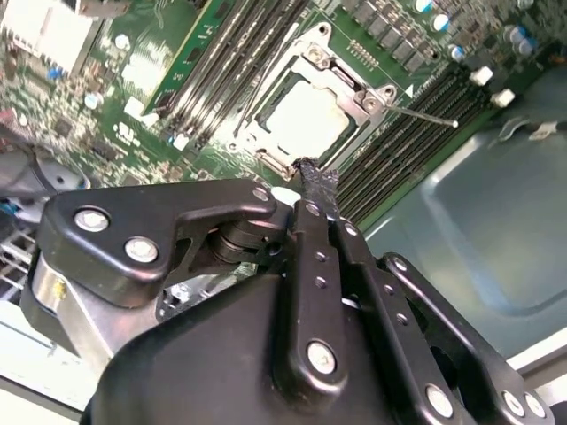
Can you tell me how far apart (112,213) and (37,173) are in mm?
239

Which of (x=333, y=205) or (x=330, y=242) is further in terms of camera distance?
(x=333, y=205)

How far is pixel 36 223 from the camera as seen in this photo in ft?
0.919

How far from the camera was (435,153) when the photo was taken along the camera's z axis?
0.780 feet

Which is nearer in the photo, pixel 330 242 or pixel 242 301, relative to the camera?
pixel 242 301

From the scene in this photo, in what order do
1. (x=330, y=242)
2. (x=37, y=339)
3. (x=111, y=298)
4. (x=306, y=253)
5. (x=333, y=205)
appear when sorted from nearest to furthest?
(x=111, y=298), (x=306, y=253), (x=330, y=242), (x=333, y=205), (x=37, y=339)

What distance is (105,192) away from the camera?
8.0 cm

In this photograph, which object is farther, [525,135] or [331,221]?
[525,135]

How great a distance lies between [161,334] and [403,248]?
7.56 inches

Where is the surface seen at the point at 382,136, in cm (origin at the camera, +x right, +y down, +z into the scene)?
(6.7, -4.9, 23.4)

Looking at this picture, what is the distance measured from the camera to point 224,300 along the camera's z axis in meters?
0.074

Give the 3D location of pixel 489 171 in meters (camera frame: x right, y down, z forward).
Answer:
(0.123, -0.023, 0.206)

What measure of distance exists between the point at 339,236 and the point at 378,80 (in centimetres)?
14.0

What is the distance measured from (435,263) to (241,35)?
173 mm

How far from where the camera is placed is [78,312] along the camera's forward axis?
0.068 metres

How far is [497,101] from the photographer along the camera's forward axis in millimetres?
204

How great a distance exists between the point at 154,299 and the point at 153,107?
0.167m

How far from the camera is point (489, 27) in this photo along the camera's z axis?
0.658 feet

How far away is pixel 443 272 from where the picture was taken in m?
0.186

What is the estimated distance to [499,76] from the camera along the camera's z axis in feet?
0.671

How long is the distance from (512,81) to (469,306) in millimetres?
146

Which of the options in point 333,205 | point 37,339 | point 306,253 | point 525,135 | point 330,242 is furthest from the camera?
point 37,339

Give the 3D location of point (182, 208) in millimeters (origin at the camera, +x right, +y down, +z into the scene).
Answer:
(-25, -1, 89)
